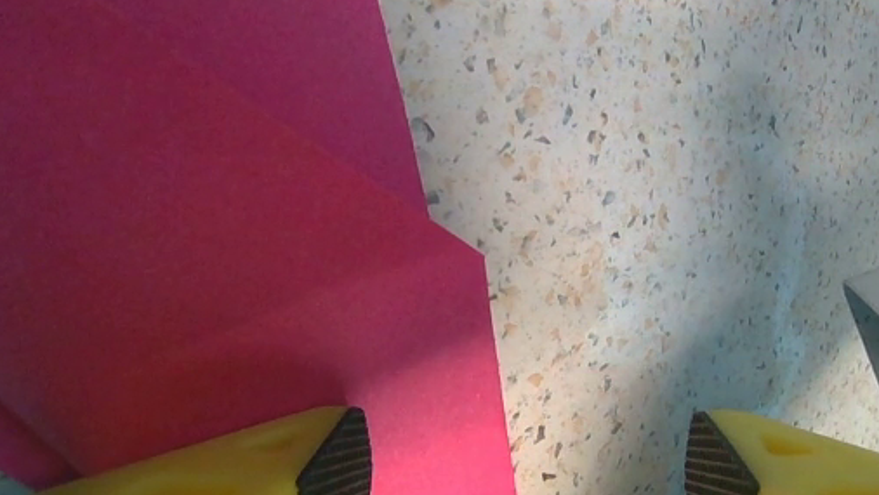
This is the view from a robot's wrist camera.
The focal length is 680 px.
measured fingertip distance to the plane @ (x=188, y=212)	5.3 centimeters
